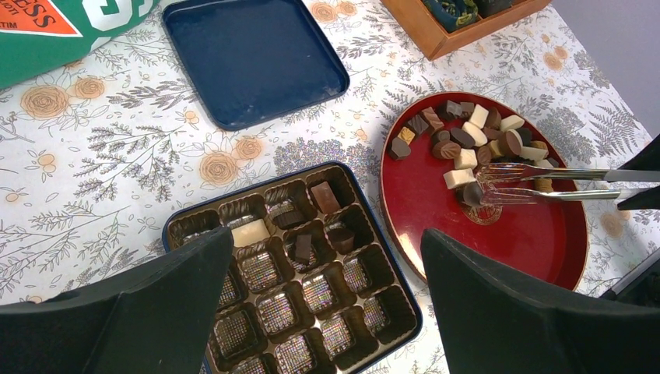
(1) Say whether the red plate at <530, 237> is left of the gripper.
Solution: no
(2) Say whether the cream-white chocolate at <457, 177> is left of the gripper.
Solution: no
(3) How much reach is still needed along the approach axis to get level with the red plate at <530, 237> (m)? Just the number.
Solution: 0.155
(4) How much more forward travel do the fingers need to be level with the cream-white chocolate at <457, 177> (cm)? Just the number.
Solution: 20.4
